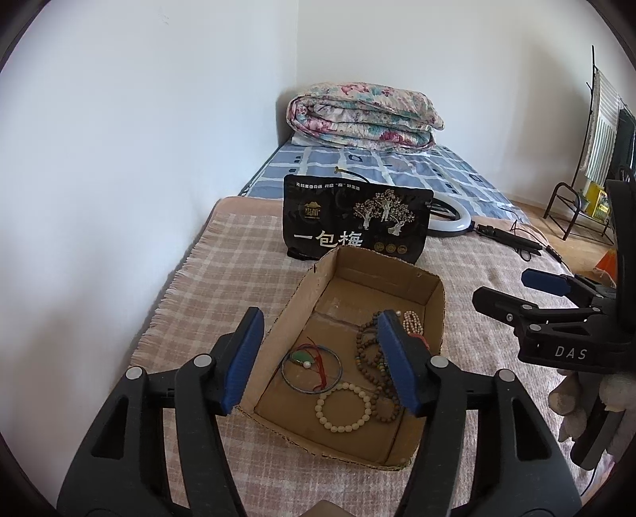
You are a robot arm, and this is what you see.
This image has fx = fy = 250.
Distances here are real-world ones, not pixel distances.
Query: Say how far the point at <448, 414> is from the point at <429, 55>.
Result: 176.4 cm
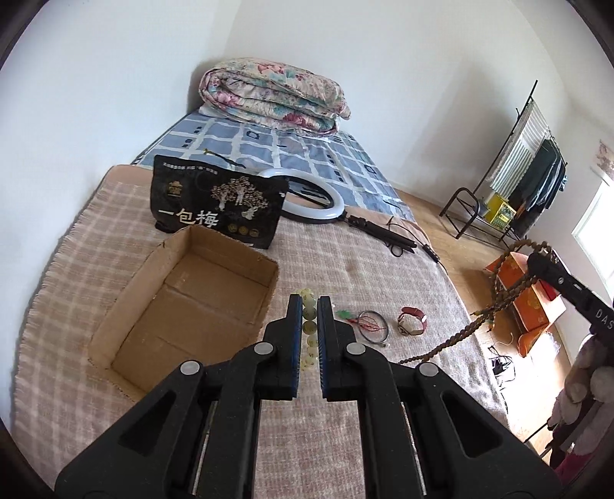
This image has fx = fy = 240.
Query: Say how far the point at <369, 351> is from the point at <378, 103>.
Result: 177.8 cm
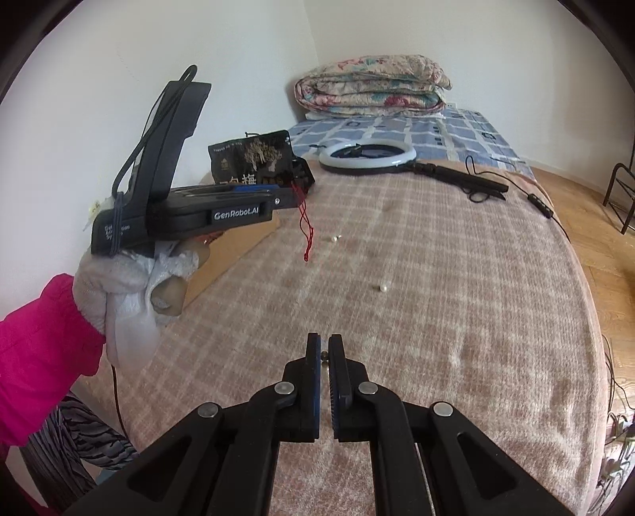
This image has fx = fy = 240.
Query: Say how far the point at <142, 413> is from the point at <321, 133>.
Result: 101.8 cm
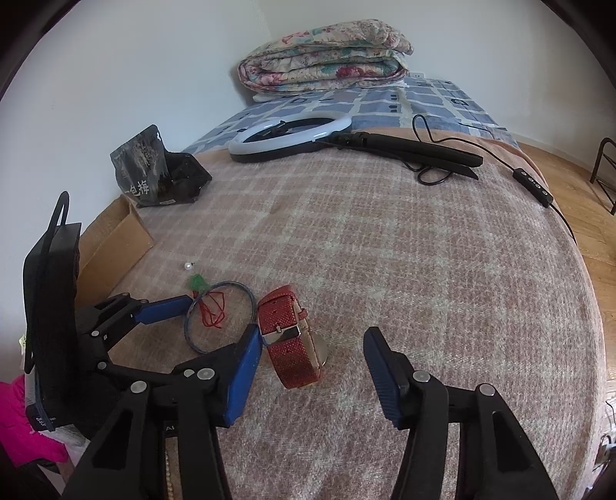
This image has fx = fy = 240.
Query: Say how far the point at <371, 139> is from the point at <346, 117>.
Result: 14.1 cm
